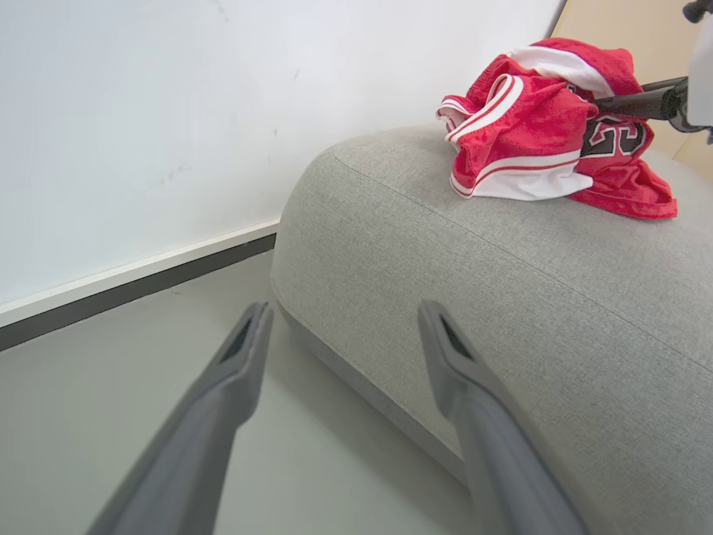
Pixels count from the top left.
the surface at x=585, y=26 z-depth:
113.1cm
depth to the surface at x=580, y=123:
34.2cm
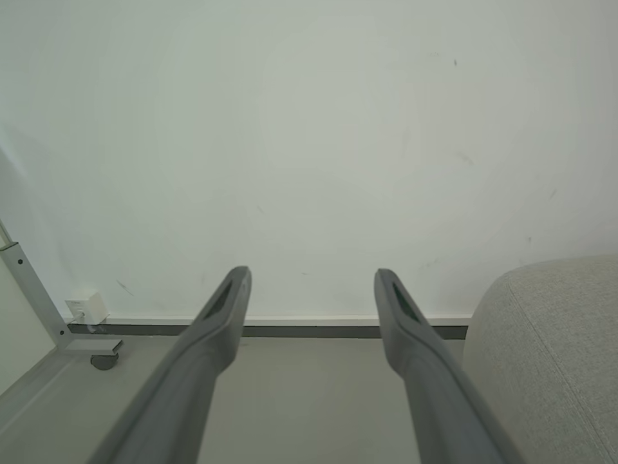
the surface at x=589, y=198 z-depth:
55.8cm
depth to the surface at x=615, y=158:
52.5cm
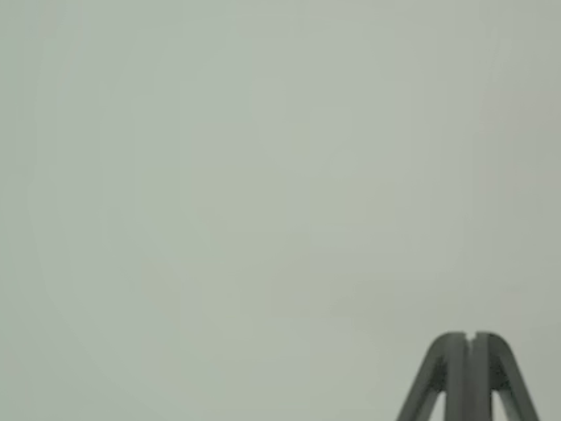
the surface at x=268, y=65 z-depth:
63.8cm
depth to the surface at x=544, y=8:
56.3cm
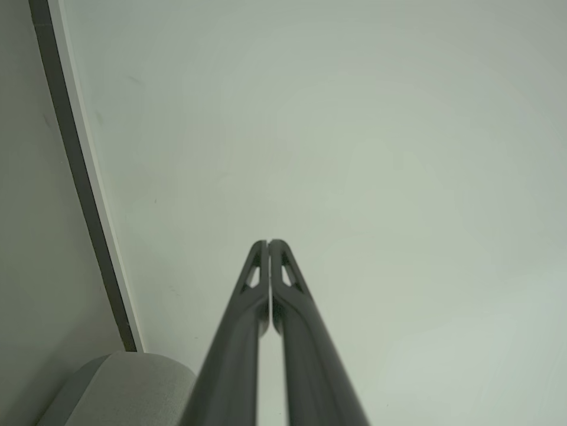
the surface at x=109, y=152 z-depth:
65.1cm
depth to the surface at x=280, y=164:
67.1cm
